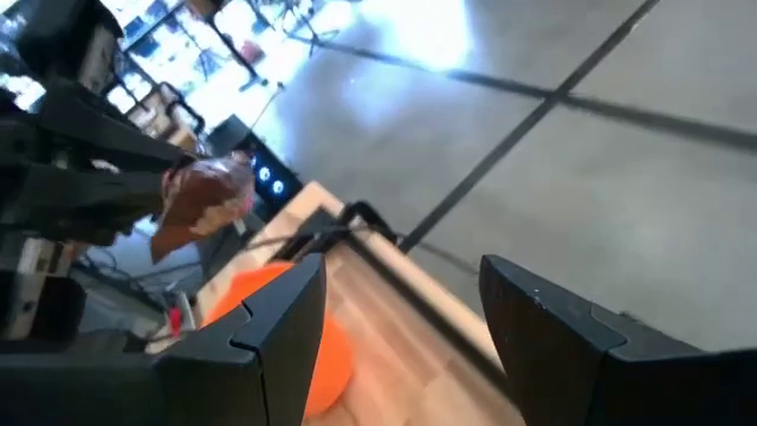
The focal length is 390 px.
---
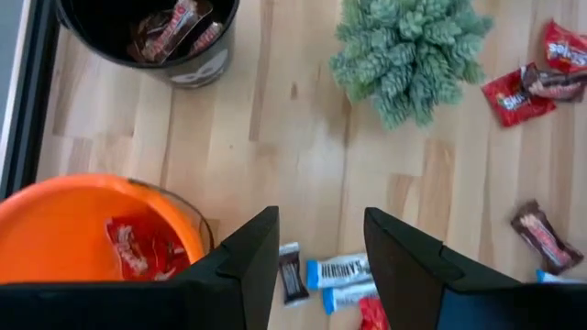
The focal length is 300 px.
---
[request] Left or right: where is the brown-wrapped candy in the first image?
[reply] Left.
